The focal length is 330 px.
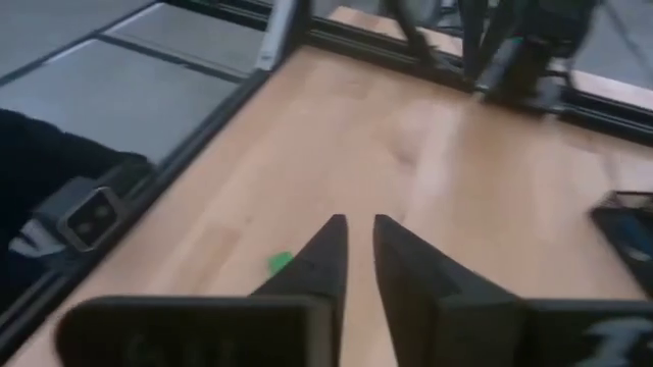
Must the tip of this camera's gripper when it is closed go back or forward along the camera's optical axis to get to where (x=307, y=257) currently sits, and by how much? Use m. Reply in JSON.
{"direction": "back", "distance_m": 0.034}

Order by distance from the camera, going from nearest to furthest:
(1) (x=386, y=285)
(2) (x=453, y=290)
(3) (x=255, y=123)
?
1. (2) (x=453, y=290)
2. (1) (x=386, y=285)
3. (3) (x=255, y=123)

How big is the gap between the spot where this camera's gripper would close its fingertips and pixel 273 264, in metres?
0.20

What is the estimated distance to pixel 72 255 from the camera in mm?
266

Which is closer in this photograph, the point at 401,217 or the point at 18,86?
the point at 401,217

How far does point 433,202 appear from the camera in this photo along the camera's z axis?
36.3 centimetres

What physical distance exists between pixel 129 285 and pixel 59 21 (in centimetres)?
251.2

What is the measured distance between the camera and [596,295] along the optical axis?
0.31 m

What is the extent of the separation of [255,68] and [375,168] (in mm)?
245

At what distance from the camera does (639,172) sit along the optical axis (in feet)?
1.43

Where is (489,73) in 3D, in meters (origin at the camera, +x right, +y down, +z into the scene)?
(0.256, -0.167, 0.514)

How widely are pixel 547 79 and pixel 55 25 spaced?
2578mm

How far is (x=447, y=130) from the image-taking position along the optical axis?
0.45m

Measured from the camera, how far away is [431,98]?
496 mm

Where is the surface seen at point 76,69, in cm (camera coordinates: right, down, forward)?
(-130.6, -58.0, 171.5)

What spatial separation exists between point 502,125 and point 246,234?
387 mm

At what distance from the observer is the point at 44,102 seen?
5.026ft

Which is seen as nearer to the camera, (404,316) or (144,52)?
(404,316)

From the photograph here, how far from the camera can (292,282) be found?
6.4 centimetres

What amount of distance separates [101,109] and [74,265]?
1.58 meters

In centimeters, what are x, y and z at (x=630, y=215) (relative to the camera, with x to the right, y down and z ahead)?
(32.9, 3.8, 35.4)

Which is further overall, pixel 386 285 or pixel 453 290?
pixel 386 285

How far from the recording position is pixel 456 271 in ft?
0.23

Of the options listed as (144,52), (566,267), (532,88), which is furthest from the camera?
(144,52)

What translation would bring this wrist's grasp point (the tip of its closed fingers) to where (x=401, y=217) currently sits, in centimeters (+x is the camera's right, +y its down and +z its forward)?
(6.8, 2.0, 23.6)

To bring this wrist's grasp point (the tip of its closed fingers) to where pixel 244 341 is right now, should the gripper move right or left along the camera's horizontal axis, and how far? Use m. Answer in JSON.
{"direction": "left", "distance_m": 0.019}

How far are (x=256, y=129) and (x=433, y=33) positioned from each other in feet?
1.44
